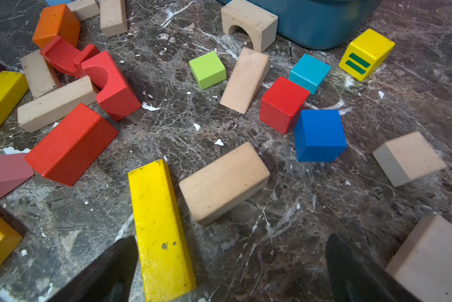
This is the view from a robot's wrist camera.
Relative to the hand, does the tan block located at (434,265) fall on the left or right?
right

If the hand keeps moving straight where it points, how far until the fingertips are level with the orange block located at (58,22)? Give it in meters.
~0.207 m

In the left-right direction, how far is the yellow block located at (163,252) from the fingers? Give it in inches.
left 1.7 in

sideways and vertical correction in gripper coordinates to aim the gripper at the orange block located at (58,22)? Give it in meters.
left 0.206 m and up 0.092 m

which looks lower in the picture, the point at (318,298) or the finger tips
the point at (318,298)

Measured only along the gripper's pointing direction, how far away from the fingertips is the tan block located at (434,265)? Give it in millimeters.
~15 mm

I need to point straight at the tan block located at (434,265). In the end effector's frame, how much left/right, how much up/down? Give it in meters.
right 0.126 m and down 0.034 m

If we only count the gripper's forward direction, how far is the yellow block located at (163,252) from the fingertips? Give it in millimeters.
~26 mm

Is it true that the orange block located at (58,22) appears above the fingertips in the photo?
yes

